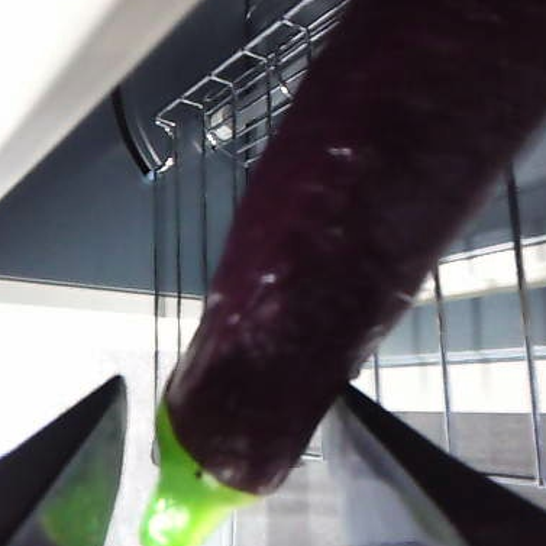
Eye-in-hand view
- If you cut the photo vertically between the green cap at 191,501 and the eggplant, would the eggplant be on the left-hand piece?
- no
- To list the eggplant after the green cap at 191,501 when naming things across the image from one edge to the other, which edge, left or right, do you begin at?
- left
- If the photo is rotated 90 degrees clockwise, which ends up farther left: the eggplant or the green cap at 191,501?
- the green cap
